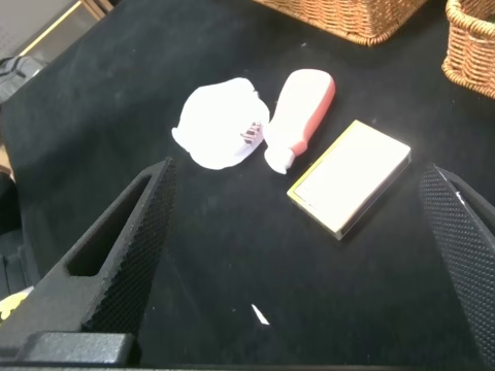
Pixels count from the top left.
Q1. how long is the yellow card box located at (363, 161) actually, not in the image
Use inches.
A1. 3.8 in or so.

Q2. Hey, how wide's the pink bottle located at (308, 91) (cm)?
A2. About 4.7 cm, judging by the image.

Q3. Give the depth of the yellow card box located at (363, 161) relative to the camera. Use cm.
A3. 28.9 cm.

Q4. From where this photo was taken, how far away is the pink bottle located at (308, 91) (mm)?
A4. I'd say 337 mm.

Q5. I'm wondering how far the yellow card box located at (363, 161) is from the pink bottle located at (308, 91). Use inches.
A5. The distance is about 3.9 in.

